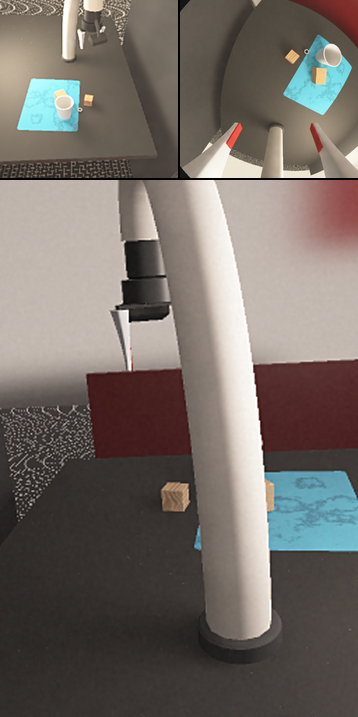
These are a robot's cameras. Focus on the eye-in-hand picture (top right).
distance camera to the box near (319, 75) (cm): 24.0
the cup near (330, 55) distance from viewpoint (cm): 22.3
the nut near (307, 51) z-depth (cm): 25.7
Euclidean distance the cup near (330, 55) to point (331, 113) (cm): 31.3
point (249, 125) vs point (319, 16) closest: point (319, 16)
